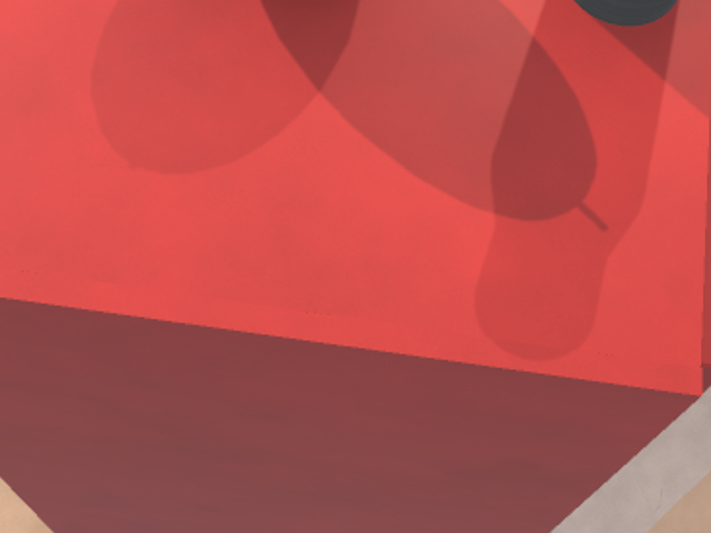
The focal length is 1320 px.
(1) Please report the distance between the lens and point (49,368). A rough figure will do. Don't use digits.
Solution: eighteen inches
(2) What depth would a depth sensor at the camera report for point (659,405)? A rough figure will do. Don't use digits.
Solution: sixteen inches
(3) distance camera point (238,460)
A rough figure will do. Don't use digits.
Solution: twenty-two inches
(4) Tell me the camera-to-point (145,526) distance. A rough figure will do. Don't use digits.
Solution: thirty inches
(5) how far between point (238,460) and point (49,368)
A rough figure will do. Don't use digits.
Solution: five inches
